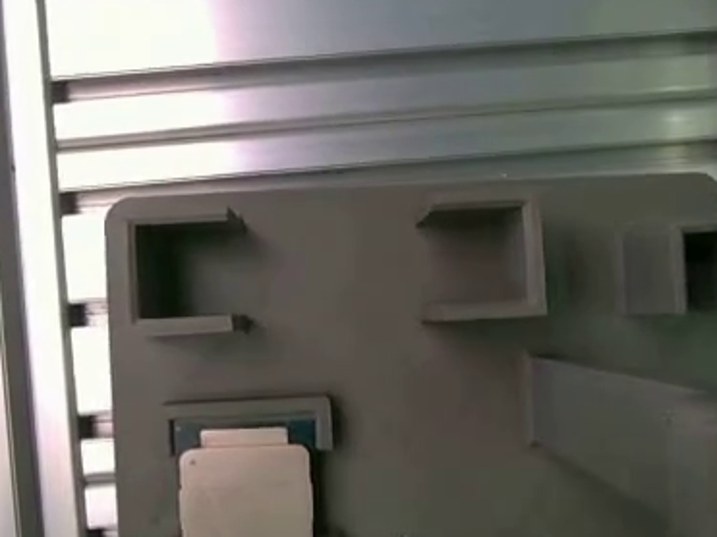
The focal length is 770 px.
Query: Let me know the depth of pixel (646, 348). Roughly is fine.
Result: Approx. 27 cm
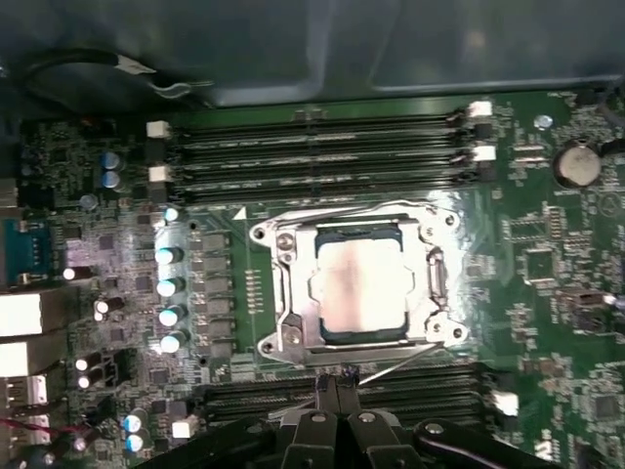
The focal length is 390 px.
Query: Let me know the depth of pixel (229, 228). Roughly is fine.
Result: Approx. 19 cm
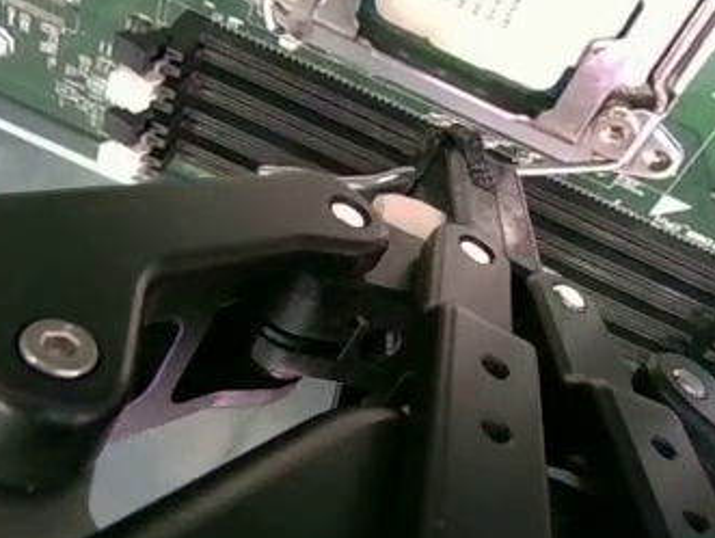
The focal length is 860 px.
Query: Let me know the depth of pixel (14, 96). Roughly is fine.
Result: Approx. 22 cm
